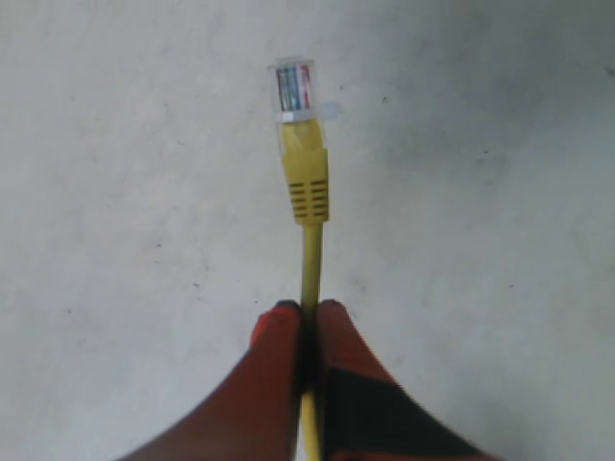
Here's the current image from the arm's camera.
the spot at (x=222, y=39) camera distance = 206 millimeters
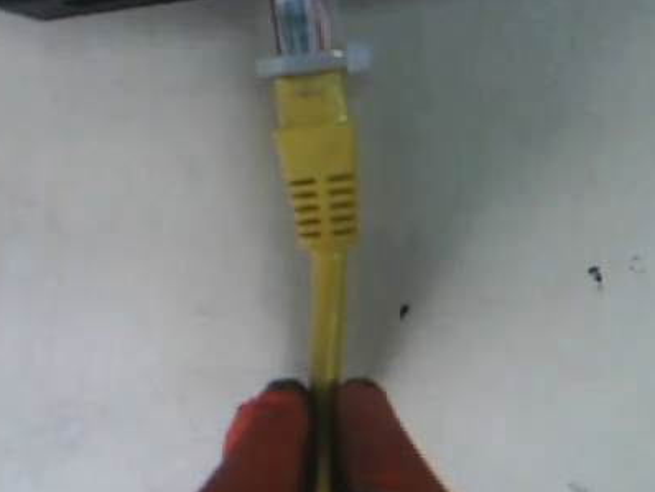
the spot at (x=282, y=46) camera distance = 109 millimeters
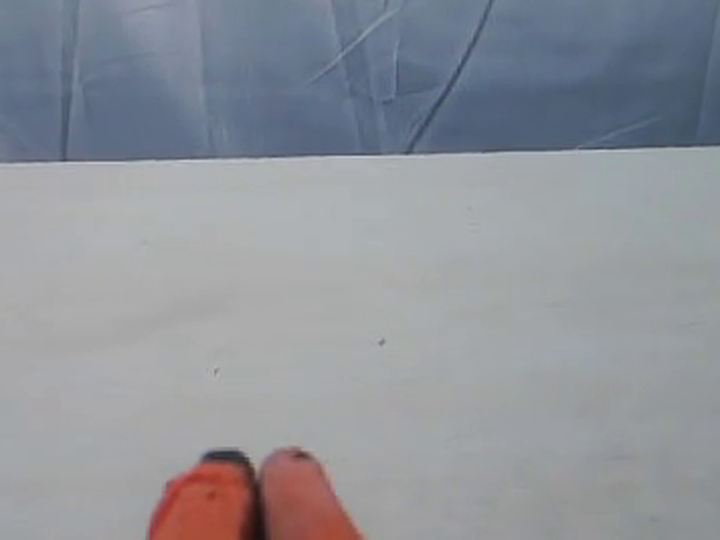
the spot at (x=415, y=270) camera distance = 574 millimeters
